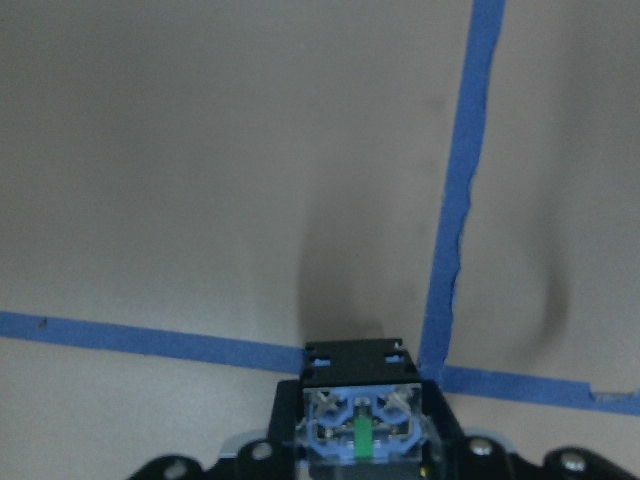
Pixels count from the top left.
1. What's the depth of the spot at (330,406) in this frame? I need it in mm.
132
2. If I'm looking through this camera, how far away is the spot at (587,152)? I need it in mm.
148
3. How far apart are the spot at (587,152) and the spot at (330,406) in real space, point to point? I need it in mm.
113
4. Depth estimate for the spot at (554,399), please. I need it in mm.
159
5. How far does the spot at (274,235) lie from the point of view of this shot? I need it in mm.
158
